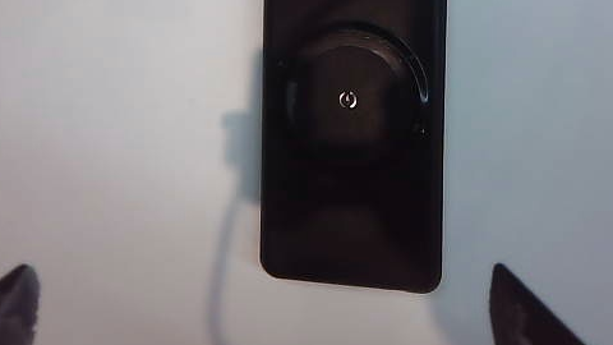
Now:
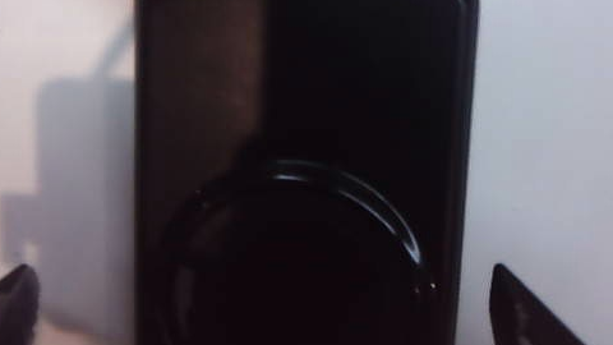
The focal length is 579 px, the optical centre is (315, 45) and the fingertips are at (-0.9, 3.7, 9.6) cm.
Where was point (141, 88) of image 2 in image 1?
out of view
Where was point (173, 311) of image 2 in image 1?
[285, 108]
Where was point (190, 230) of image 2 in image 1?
[294, 61]
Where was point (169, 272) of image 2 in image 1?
[282, 86]
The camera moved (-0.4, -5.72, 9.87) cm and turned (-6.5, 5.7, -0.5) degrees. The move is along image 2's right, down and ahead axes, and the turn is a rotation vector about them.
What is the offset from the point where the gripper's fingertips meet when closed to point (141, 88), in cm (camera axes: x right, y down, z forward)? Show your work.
In image 1: out of view, so can't triangulate
Estimated depth ≈ 12.1 cm
Right of the camera = (x - centre x) · depth / focal length = (141 - 315) · 12.1 / 579 = -3.6 cm
Down from the camera = (y - centre y) · depth / focal length = (88 - 45) · 12.1 / 579 = 0.9 cm
Offset = (right, down, depth) - fingertips = (-3.6, 0.9, 12.1) - (-0.9, 3.7, 9.6) = (-2.7, -2.8, 2.5) cm
If I closed now, would that point be between the fingertips? no
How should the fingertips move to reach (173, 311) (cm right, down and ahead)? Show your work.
In image 1: (285, 108)
Lens distortion: small
Corrected for the turn = (285, 108) rotated by (6.5, -5.7, 0.5) degrees = (227, 42)
Disparity in y = 42 - 311 = -269 px
Pixels from centre = 42 - 45 = -3 px
Depth = (focal length · move down - pixels from centre · move ahead) / disparity = (579 · (-5.72) - (-3) · 9.87) / (-269) = (-3311.88 - (-29.61)) / (-269) = -3282.27 / (-269) = 12.2 cm
Right of the camera = (x - centre x) · depth / focal length = (173 - 315) · 12.2 / 579 = -3.0 cm
Down from the camera = (y - centre y) · depth / focal length = (311 - 45) · 12.2 / 579 = 5.6 cm
Offset = (right, down, depth) - fingertips = (-3.0, 5.6, 12.2) - (-0.9, 3.7, 9.6) = (-2.1, 1.9, 2.6) cm
If I closed now, would that point be between the fingertips? no
